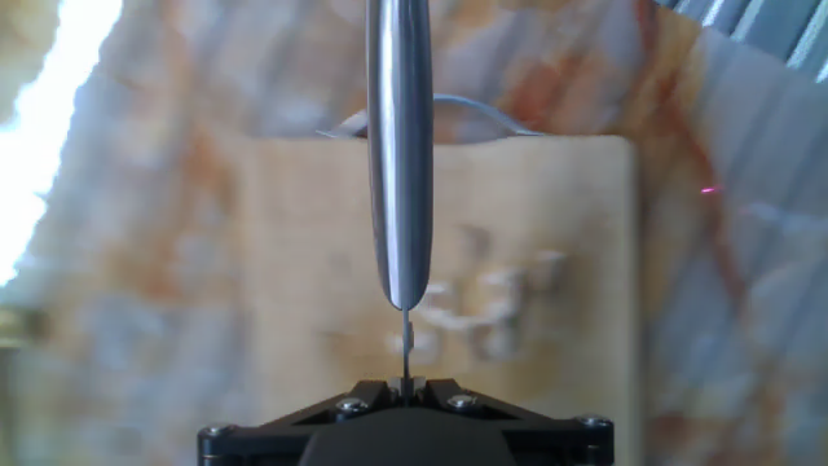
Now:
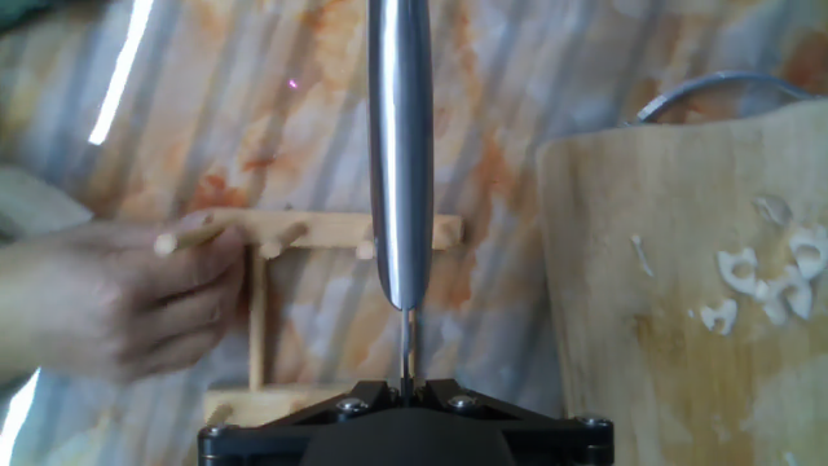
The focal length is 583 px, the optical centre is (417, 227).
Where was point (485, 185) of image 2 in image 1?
[194, 178]
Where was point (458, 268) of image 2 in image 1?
[158, 259]
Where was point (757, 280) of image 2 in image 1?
[454, 314]
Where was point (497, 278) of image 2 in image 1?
[198, 275]
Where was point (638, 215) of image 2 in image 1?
[336, 229]
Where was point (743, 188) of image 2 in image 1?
[447, 217]
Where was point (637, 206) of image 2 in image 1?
[336, 220]
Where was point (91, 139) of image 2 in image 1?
out of view
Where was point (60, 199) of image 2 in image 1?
out of view
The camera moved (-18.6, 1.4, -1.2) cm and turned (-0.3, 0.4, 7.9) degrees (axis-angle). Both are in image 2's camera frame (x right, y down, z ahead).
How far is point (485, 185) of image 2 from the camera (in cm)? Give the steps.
Same point in image 1: (194, 178)
Lens distortion: small
Without the rotation = (194, 178) rotated by (0.3, -0.4, -7.9) degrees = (184, 206)
Parallax in x = 184 - 485 = -301 px
Pixels from centre = 184 - 417 = -233 px
Depth = (focal length · move right - pixels from centre · move ahead) / parallax = (583 · (-18.6) - (-233) · (-1.2)) / (-301) = (-10843.8 - 279.6) / (-301) = -11123.4 / (-301) = 37.0 cm
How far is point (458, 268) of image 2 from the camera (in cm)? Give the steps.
Same point in image 1: (158, 259)
Lens distortion: small
Without the rotation = (158, 259) rotated by (0.3, -0.4, -7.9) degrees = (160, 292)
Parallax in x = 160 - 458 = -298 px
Pixels from centre = 160 - 417 = -257 px
Depth = (focal length · move right - pixels from centre · move ahead) / parallax = (583 · (-18.6) - (-257) · (-1.2)) / (-298) = (-10843.8 - 308.4) / (-298) = -11152.2 / (-298) = 37.4 cm
